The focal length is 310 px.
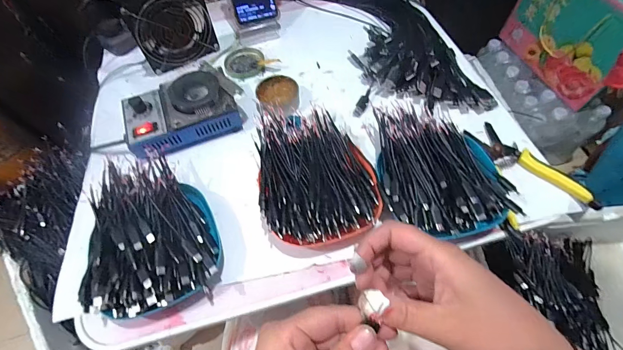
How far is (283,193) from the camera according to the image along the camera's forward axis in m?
0.348

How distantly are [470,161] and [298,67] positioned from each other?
305 mm

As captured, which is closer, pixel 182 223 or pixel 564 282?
pixel 182 223

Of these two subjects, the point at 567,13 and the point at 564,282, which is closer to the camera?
the point at 564,282

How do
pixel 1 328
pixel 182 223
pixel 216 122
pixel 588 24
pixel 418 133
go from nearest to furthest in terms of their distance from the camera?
pixel 182 223, pixel 418 133, pixel 216 122, pixel 588 24, pixel 1 328

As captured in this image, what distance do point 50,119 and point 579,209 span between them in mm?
980

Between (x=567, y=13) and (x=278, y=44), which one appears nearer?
(x=278, y=44)

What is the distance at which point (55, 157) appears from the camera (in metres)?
0.696

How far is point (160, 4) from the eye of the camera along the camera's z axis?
45.9 cm

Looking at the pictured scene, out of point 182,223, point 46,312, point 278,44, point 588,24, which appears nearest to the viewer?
point 182,223

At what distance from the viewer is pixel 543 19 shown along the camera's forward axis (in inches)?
31.00

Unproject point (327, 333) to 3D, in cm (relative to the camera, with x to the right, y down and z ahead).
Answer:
(1.0, 10.5, 20.6)

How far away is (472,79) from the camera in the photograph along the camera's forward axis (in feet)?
1.567

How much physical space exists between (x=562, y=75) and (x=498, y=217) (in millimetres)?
687

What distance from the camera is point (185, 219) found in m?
0.355

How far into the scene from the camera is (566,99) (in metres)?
0.798

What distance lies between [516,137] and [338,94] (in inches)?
10.22

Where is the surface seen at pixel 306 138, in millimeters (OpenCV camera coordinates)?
(-6, -45, 389)

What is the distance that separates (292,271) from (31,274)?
65.7cm

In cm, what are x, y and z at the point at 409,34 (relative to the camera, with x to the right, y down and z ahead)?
(16.2, -23.2, 51.8)

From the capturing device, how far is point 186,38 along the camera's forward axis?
20.18 inches

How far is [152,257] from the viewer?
31.4cm

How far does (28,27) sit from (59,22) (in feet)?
0.159
